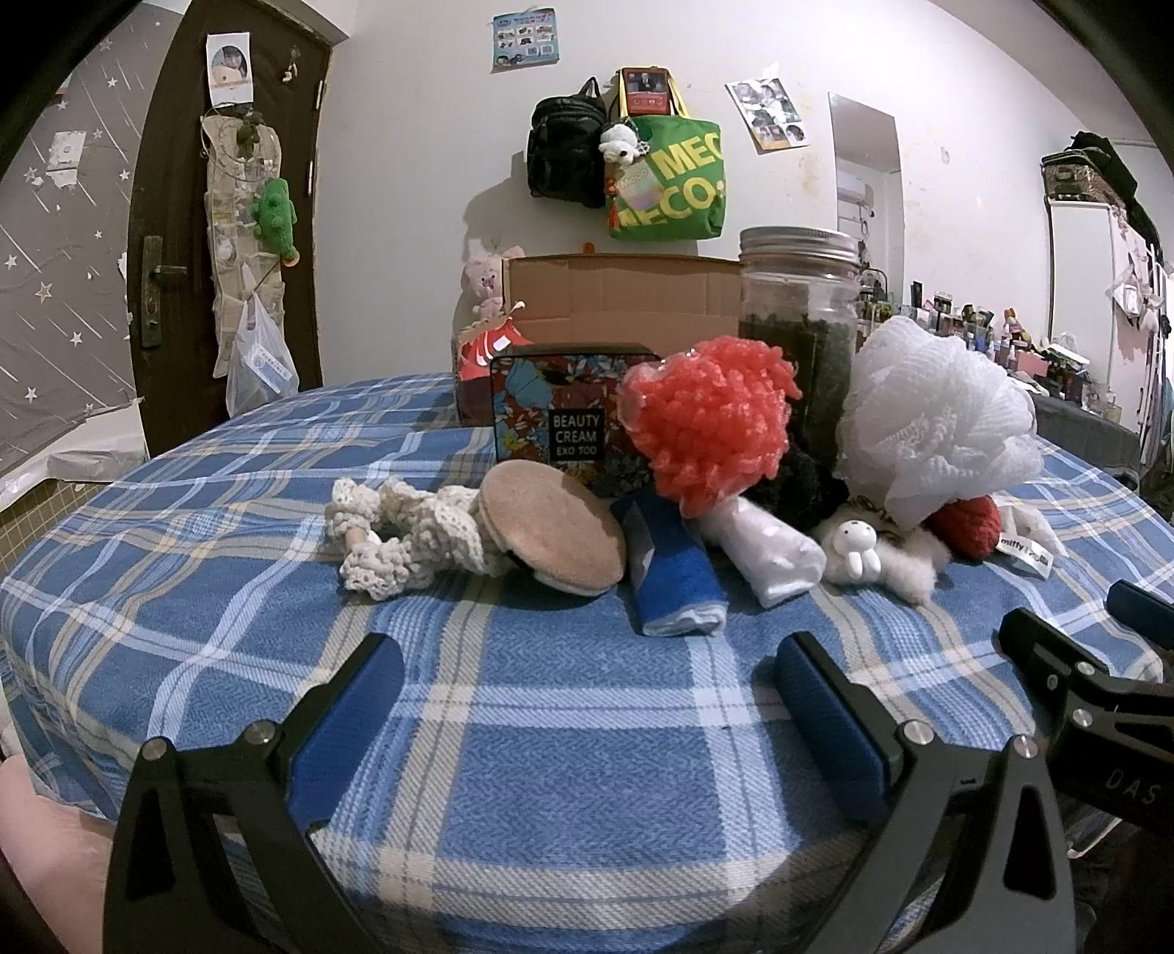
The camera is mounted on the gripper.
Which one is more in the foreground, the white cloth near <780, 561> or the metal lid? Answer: The white cloth.
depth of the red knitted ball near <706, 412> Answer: About 0.124 m.
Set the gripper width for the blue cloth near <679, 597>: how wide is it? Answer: About 0.025 m.
